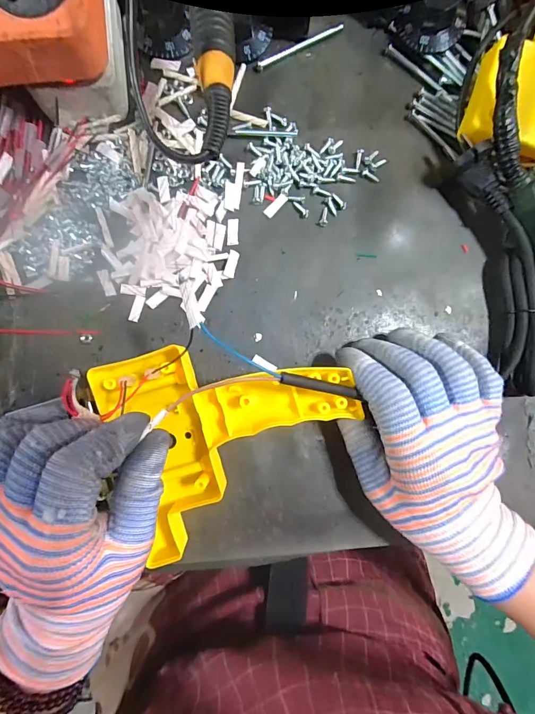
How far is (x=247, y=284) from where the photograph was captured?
25.9cm

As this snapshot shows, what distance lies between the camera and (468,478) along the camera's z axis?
20.5 centimetres

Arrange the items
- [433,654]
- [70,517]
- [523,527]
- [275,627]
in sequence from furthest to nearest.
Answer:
[433,654] > [275,627] > [523,527] > [70,517]

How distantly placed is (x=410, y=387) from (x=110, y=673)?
0.35 m

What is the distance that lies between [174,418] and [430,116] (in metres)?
0.29

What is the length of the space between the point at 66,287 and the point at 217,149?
0.15 meters

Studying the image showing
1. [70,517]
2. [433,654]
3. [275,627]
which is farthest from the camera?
[433,654]

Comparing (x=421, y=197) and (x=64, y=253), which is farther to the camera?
(x=421, y=197)

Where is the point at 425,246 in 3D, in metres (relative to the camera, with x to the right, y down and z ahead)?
(0.116, -0.082, 0.273)

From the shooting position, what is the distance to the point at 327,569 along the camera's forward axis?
31.1 cm

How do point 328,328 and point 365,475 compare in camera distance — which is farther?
point 328,328

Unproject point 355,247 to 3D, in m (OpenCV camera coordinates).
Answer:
(0.064, -0.079, 0.268)

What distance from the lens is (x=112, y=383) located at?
0.749 feet

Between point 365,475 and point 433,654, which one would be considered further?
point 433,654

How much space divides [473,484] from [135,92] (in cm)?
33.4

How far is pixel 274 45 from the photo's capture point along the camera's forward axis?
267 mm

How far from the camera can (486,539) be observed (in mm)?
217

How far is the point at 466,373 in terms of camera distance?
218 mm

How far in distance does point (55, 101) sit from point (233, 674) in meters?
0.36

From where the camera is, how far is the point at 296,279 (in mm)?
263

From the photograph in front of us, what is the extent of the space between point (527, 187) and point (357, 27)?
0.566 ft

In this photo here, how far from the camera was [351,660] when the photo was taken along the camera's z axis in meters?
0.24

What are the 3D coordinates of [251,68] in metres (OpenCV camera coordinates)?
(-0.012, -0.209, 0.268)
